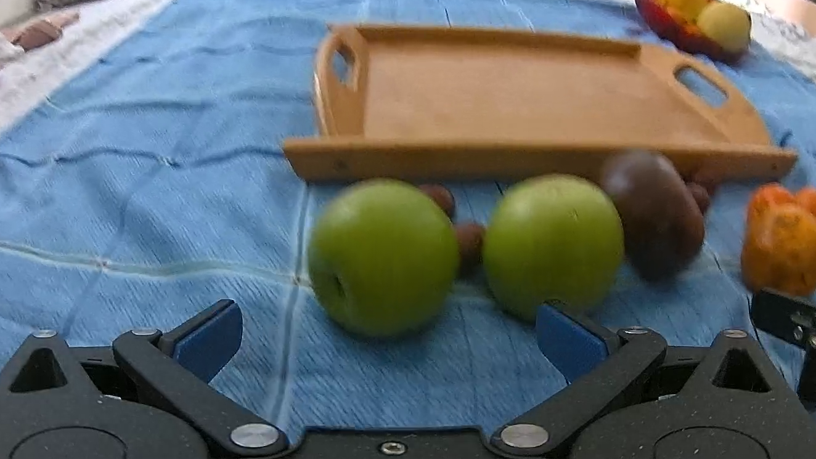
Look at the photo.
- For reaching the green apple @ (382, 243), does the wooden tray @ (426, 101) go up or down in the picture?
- down
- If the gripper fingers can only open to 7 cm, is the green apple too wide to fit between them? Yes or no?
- no
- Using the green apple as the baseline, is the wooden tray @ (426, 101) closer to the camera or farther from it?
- farther
